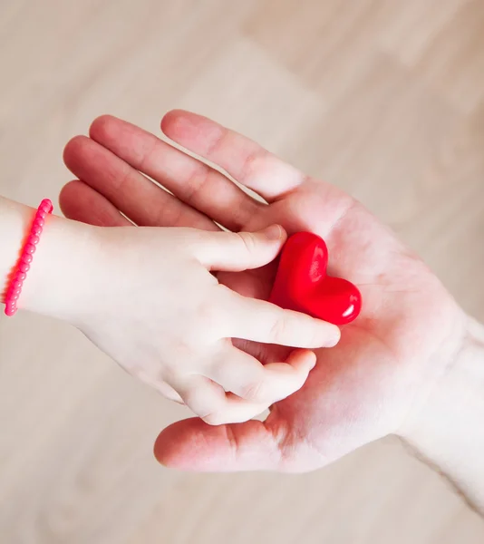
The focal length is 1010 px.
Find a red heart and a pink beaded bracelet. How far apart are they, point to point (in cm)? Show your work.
Red heart: pixel (313, 282), depth ≈ 44.8 cm
Pink beaded bracelet: pixel (26, 257), depth ≈ 40.9 cm
Offset in the image plane ≈ 11.9 cm
Depth offset = 44.8 − 40.9 = 3.9 cm
Straight-line distance = √(offset in the image plane² + depth offset²) = √(11.9² + 3.9²) = 12.5 cm
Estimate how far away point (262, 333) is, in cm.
43.3
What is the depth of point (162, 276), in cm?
42.4
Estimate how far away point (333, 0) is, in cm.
63.7
